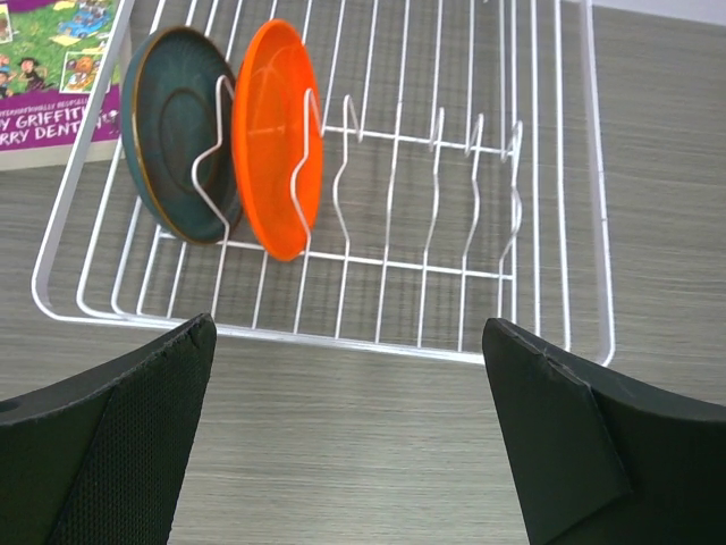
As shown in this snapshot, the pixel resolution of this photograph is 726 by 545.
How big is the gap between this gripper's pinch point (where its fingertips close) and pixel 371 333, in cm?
19.7

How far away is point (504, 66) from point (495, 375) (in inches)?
15.00

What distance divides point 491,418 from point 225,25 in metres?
0.41

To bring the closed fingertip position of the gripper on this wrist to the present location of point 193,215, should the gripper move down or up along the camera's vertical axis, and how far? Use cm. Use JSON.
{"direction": "up", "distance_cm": 5.8}

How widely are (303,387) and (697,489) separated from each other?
287mm

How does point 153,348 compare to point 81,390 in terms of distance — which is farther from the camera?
point 153,348

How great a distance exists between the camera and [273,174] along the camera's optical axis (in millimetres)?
290

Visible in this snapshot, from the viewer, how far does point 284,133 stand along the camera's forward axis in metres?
0.31

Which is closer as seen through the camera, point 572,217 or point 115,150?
point 115,150

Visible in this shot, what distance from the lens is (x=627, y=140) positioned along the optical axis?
0.42 m

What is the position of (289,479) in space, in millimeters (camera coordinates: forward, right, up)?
(310, -52, -143)

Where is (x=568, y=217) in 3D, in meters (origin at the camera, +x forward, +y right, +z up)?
(0.391, 0.181, 0.051)

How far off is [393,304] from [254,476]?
0.16 metres

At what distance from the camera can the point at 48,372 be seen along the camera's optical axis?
1.021 feet

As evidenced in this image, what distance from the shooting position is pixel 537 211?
38.9cm

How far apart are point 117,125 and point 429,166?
0.25 meters

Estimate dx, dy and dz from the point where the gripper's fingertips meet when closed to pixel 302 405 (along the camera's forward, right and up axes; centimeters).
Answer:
(17.5, -4.2, -7.7)

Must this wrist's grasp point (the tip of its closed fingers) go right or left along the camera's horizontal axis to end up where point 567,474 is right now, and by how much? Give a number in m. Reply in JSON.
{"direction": "right", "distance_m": 0.047}

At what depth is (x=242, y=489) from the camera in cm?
30.5

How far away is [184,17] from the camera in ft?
1.32

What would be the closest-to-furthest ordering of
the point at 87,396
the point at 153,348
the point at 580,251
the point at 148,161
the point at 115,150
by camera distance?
the point at 87,396
the point at 153,348
the point at 148,161
the point at 115,150
the point at 580,251

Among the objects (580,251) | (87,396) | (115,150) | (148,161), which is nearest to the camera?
(87,396)

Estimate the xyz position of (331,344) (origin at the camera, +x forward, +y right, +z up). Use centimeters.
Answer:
(33.8, -2.4, -5.3)

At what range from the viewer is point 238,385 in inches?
12.72

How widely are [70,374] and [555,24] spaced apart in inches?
21.07

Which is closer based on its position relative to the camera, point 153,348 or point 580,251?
point 153,348

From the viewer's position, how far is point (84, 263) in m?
0.33
